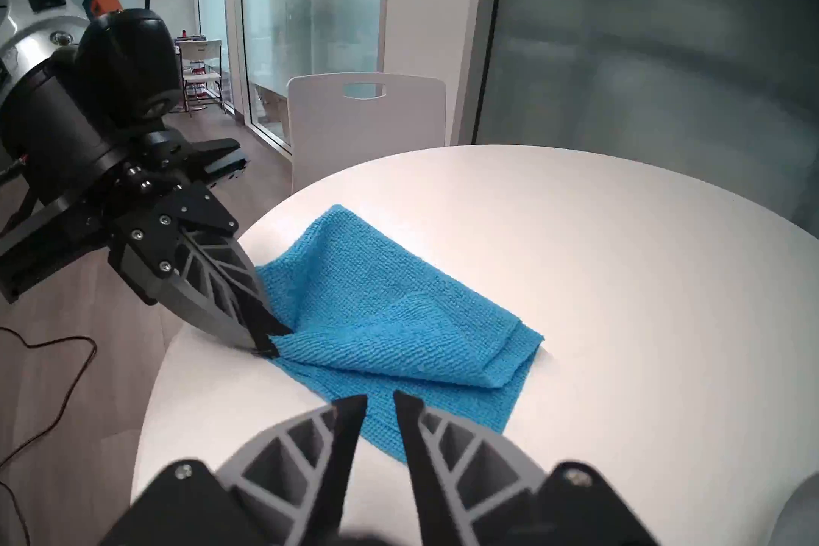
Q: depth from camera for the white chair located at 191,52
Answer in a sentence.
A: Looking through the camera, the white chair located at 191,52 is about 3.720 meters away.
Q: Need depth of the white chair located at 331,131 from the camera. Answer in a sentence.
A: The camera is separated from the white chair located at 331,131 by 0.902 meters.
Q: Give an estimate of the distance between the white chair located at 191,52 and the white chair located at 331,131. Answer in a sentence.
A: Measured in 3D, the distance from the white chair located at 191,52 to the white chair located at 331,131 is 4.197 meters.
